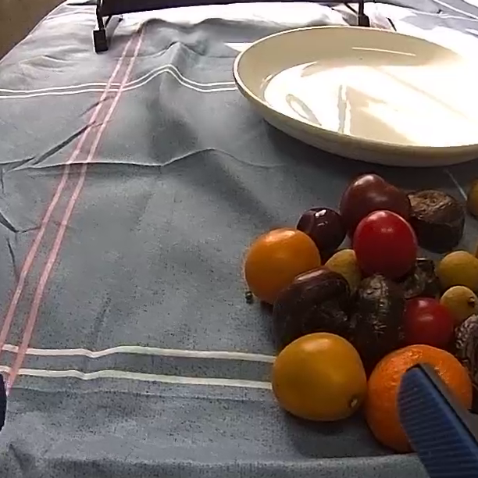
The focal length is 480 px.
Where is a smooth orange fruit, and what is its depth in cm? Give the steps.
Position in the image: (277, 255)
Edge pixels: (247, 284), (308, 236)
Apparent size = sqrt((308 - 247)^2 + (284 - 236)^2) = 78 px
True size ≈ 3.8 cm
Distance from the camera = focal length * true size / apparent size = 480 * 3.8 / 78 = 23.4 cm
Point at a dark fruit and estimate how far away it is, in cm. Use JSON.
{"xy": [321, 224], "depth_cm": 25.3}
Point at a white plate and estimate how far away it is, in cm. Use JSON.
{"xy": [355, 94], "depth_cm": 40.6}
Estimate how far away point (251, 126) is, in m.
0.386
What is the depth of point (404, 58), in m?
0.451
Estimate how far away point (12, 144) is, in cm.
38.7
